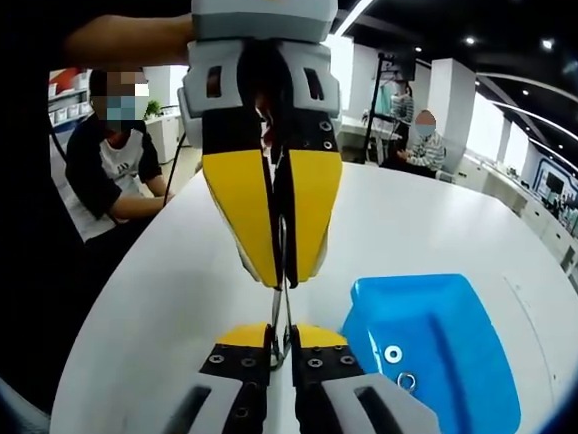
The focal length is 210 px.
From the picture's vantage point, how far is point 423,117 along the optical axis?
1498 mm

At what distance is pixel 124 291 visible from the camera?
15.6 cm

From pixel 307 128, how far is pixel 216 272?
170mm

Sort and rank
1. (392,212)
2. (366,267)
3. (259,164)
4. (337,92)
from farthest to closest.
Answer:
1. (392,212)
2. (366,267)
3. (337,92)
4. (259,164)

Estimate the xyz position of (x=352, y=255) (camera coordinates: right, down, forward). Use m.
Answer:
(0.075, 0.045, 0.239)

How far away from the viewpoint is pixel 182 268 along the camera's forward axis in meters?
0.197

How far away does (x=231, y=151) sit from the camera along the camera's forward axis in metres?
0.068

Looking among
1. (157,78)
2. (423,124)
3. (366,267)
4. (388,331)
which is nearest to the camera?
(388,331)

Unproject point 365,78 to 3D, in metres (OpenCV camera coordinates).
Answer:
(1.503, -2.739, 3.306)

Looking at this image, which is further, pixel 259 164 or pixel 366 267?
pixel 366 267

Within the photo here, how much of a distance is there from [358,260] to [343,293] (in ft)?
0.182

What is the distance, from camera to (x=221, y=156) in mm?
67

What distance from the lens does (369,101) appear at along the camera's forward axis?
350.9 cm

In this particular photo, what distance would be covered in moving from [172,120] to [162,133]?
0.357 meters

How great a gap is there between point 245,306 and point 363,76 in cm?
448.5

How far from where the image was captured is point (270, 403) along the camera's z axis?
98 millimetres

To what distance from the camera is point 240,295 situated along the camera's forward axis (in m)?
0.178

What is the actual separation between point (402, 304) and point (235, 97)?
18.7 cm

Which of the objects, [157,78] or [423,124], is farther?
[157,78]

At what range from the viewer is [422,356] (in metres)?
0.124

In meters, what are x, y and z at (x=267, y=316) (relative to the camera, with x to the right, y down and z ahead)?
(-0.018, 0.083, 0.162)

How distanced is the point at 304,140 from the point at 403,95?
1.962 m

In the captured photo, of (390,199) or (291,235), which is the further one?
(390,199)
